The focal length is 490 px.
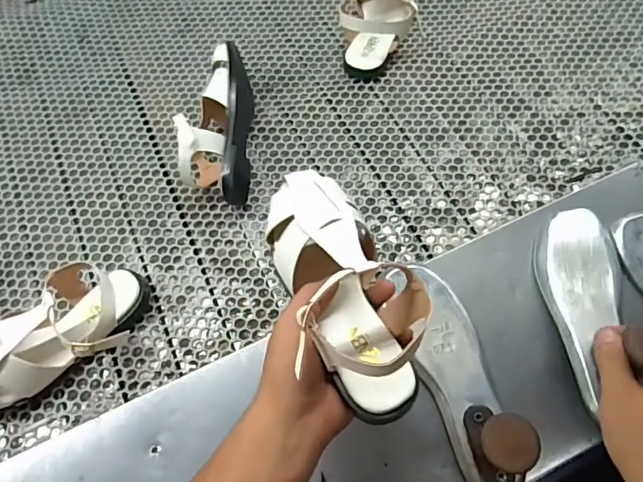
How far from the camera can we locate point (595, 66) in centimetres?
72.8

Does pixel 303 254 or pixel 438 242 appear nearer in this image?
pixel 303 254

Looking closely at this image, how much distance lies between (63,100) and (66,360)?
44.0 centimetres

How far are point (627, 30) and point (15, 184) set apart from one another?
0.956 metres

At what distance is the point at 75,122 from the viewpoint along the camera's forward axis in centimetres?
75.7

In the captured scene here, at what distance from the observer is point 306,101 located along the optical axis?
73.8 centimetres

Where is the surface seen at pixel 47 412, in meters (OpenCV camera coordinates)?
(-0.313, 0.196, 0.557)

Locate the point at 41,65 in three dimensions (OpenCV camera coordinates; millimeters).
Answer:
(-467, -293, 819)

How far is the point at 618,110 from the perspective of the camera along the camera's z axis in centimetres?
68.6

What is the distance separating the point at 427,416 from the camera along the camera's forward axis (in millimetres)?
503

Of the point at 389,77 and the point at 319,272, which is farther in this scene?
the point at 389,77

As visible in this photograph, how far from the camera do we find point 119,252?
64.4 cm

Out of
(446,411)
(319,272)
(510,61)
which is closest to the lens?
(319,272)

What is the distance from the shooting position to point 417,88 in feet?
2.410

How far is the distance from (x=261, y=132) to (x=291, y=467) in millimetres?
487

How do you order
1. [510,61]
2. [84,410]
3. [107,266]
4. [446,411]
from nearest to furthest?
1. [446,411]
2. [84,410]
3. [107,266]
4. [510,61]

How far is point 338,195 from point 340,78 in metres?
0.367

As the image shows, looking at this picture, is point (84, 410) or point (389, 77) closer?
point (84, 410)

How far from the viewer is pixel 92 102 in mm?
773

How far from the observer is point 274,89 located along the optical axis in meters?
0.756

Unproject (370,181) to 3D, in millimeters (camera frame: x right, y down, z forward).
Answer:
(66, -82, 665)

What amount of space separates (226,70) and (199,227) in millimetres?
212

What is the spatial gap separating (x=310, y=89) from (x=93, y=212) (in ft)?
1.192
